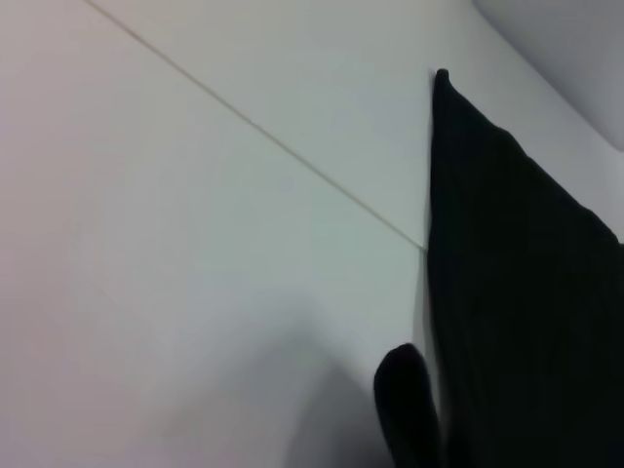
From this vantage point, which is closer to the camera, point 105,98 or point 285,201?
point 105,98

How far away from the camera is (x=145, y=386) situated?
21.5 cm

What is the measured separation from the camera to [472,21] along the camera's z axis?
30.88 inches

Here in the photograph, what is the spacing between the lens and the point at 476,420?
0.33m

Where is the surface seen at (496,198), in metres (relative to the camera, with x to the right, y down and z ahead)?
(0.164, -0.034, 0.512)

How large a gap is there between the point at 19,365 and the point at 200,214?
11.0cm

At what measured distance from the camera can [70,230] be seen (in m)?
0.23

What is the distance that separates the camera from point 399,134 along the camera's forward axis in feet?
1.53

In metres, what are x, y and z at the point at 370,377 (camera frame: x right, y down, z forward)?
(0.033, 0.070, 0.298)

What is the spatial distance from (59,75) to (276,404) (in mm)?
174

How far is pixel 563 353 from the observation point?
1.448 feet

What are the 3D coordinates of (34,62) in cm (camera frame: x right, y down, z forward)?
(-11.8, -7.7, 26.3)

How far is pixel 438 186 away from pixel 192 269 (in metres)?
0.25

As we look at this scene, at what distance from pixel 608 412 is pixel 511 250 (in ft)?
0.45

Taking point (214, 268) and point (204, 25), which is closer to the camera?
point (214, 268)

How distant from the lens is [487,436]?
0.33 metres

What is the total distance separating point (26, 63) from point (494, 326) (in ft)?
1.02

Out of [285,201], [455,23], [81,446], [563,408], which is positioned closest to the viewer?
[81,446]

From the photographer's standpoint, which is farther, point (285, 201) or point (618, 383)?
point (618, 383)

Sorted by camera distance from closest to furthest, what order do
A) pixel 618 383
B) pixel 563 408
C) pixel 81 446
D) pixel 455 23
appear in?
pixel 81 446 → pixel 563 408 → pixel 618 383 → pixel 455 23

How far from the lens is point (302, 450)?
0.25m

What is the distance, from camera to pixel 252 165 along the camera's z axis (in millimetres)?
325

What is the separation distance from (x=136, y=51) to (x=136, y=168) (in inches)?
3.16
